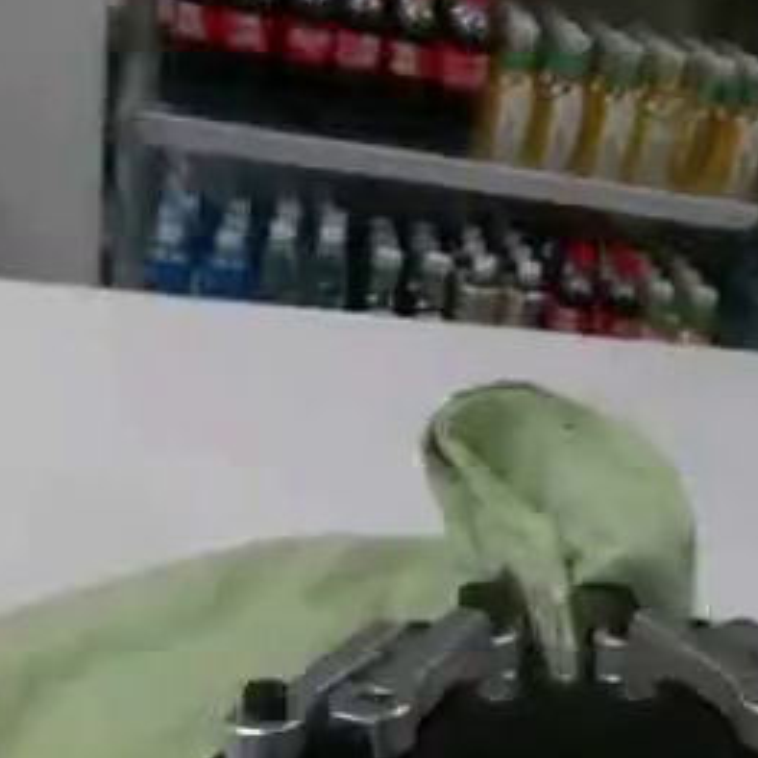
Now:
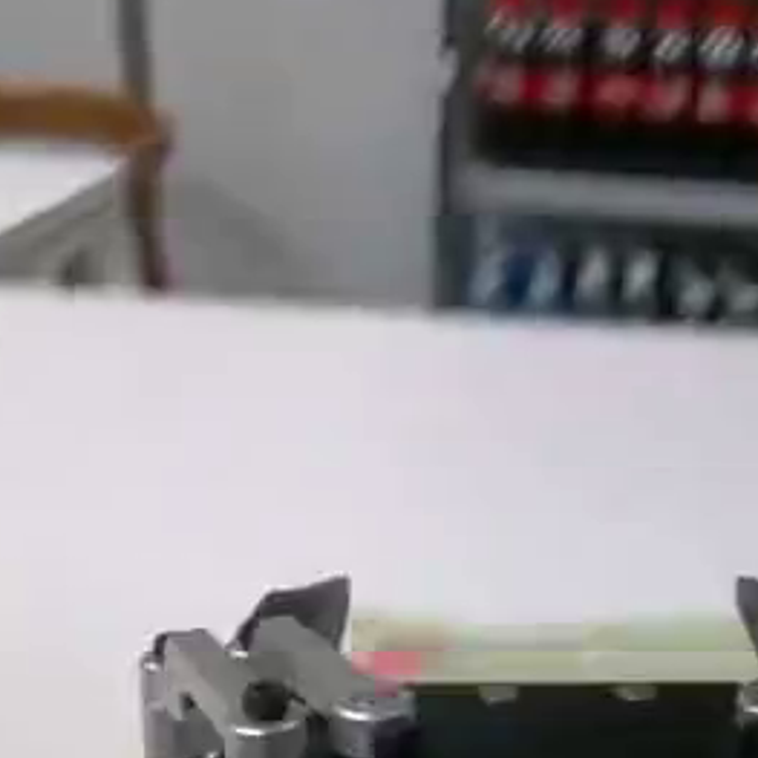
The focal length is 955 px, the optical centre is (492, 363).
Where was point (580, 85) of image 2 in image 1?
[271, 28]
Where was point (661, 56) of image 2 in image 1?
[356, 8]
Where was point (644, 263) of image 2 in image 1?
[336, 223]
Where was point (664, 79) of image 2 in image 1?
[357, 32]
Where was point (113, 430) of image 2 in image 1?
out of view
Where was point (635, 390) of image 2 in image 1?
[223, 373]
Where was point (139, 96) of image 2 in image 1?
out of view
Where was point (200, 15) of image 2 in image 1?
out of view
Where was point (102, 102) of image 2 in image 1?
out of view
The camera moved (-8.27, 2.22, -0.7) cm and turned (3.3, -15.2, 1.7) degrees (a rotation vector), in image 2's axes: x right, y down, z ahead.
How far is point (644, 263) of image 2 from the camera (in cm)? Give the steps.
In image 1: (336, 223)
Lens distortion: small
Corrected for the turn = (336, 223) rotated by (-3.3, 15.2, -1.7) degrees = (588, 281)
Parallax in x = 588 - 644 = -56 px
Pixels from centre = 588 - 492 = 96 px
Depth = (focal length * move right - pixels from centre * move ahead) / parallax = (955 * (-8.27) - 96 * (-0.7)) / (-56) = (-7897.85 - (-67.2)) / (-56) = -7830.65 / (-56) = 139.8 cm
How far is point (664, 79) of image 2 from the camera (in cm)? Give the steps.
In image 1: (357, 32)
Lens distortion: small
Corrected for the turn = (357, 32) rotated by (-3.3, 15.2, -1.7) degrees = (603, 94)
Parallax in x = 603 - 664 = -61 px
Pixels from centre = 603 - 492 = 111 px
Depth = (focal length * move right - pixels from centre * move ahead) / parallax = (955 * (-8.27) - 111 * (-0.7)) / (-61) = (-7897.85 - (-77.7)) / (-61) = -7820.15 / (-61) = 128.2 cm
